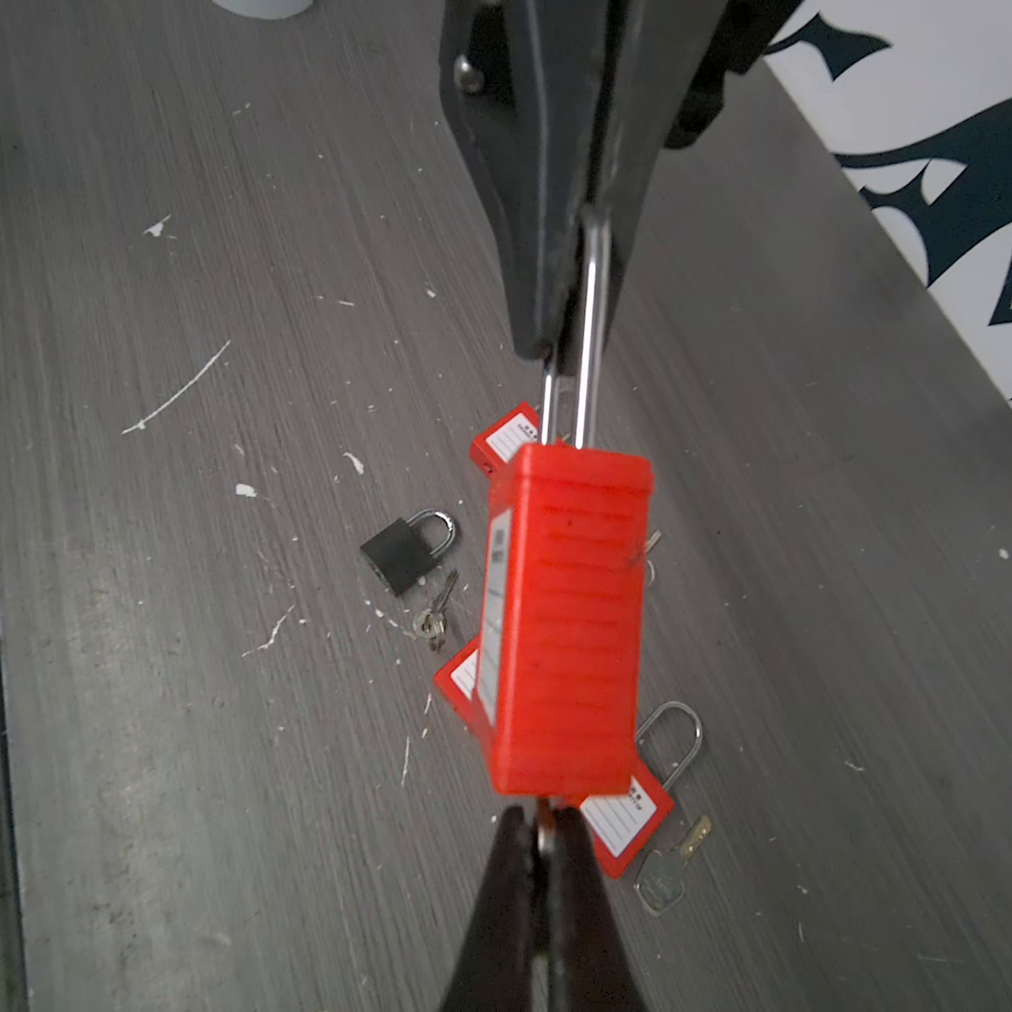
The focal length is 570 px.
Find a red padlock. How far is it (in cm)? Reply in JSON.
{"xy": [623, 816], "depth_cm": 27.5}
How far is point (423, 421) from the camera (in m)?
0.36
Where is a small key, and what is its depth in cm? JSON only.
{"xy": [657, 883], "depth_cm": 28.5}
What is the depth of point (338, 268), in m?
0.39
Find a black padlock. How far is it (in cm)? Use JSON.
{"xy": [399, 553], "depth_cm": 31.2}
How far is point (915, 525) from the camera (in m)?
0.41
